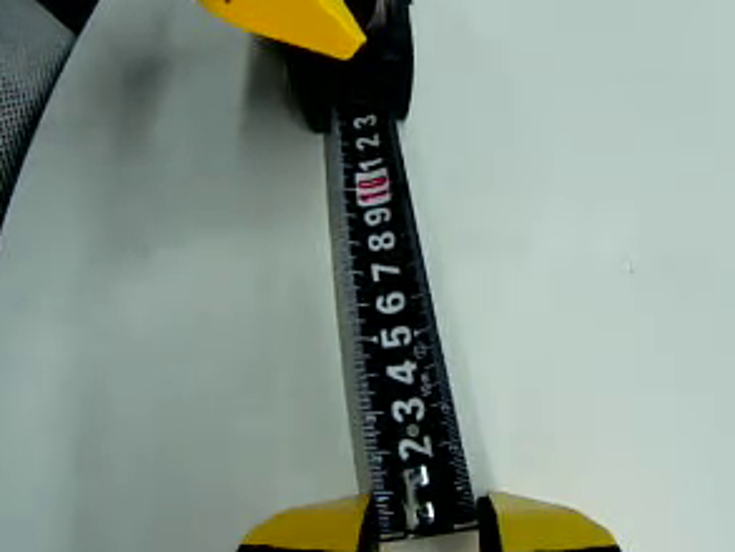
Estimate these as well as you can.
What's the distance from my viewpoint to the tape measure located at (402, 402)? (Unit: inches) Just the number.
4.9
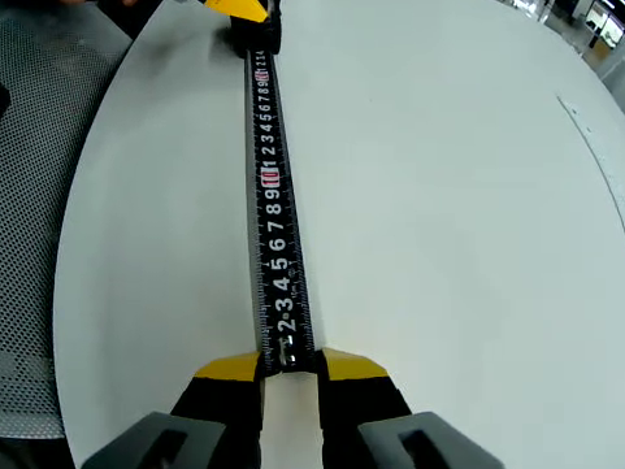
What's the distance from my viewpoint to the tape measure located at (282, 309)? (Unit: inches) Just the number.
4.7
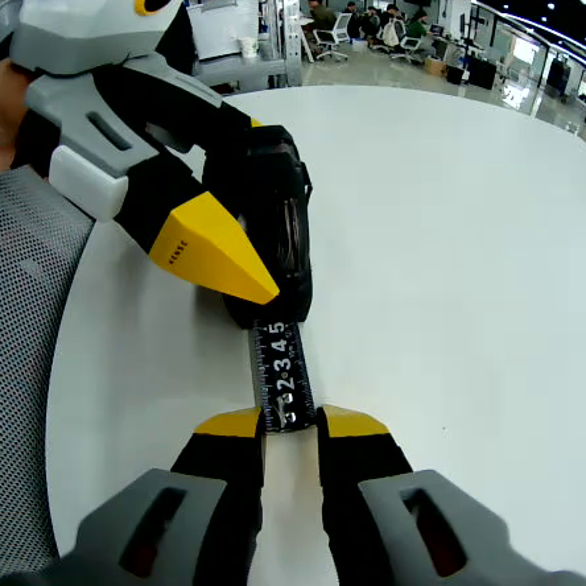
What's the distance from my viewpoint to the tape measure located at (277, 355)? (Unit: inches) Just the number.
4.9
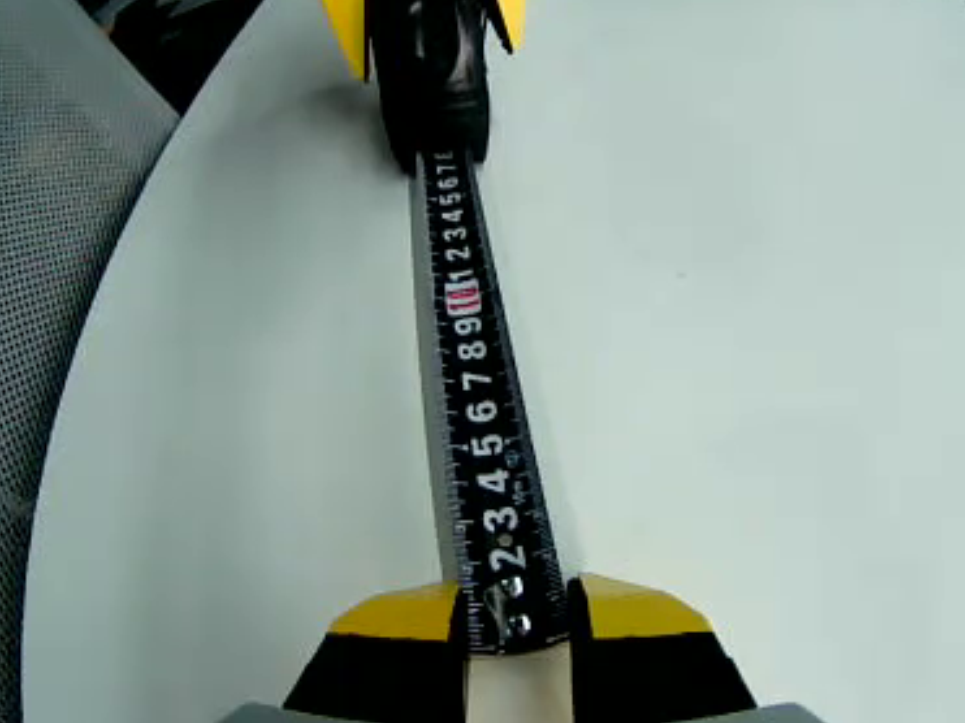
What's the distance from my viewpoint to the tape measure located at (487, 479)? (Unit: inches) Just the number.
5.1
